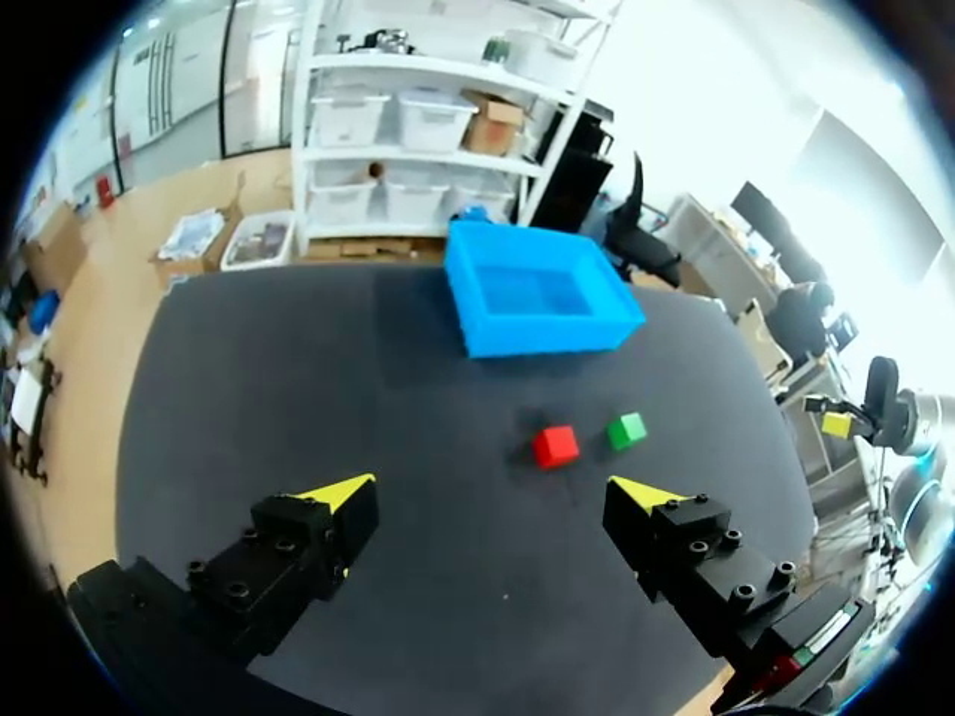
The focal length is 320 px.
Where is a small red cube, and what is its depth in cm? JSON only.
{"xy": [555, 446], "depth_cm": 28.1}
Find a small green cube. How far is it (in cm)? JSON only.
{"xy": [628, 428], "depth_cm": 32.0}
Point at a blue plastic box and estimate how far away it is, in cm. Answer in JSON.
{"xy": [534, 290], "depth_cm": 44.1}
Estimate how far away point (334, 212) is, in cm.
119.4
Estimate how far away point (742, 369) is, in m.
0.551
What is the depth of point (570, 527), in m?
0.267
